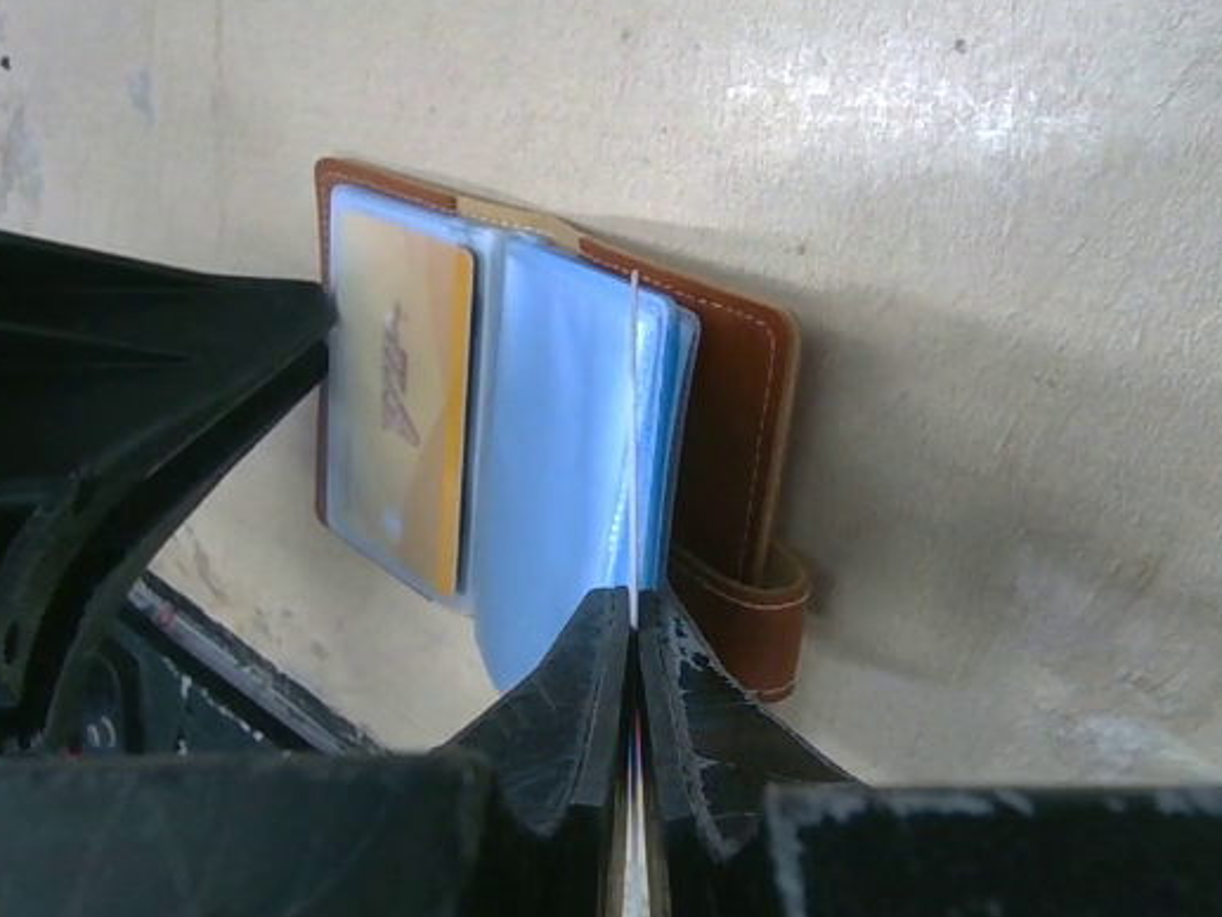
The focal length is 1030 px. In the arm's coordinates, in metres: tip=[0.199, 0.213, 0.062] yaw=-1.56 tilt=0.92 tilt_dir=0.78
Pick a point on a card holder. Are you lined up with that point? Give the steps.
Card holder: at (738, 577)
Going straight down, the gripper lands at: (839, 538)
Offset right in the picture ~ -0.011 m
Offset up in the picture ~ -0.006 m
Picture right, in the arm's axes = (cos(yaw), sin(yaw)) = (cos(-1.56), sin(-1.56)) = (0.011, -1.000)
Picture up, in the arm's axes = (-sin(yaw), cos(yaw)) = (1.000, 0.011)
Move = offset right * picture right + offset up * picture up = -0.011 * (0.011, -1.000) + (-0.006) * (1.000, 0.011) = (-0.006, 0.011) m
Target = tip + move = (0.199, 0.213) + (-0.006, 0.011) = (0.193, 0.224) m
Distance to move = sqrt((-0.006)**2 + 0.011**2) = 0.013 m
Lined up (within 0.02 m)? 0.013 < 0.02, so yes
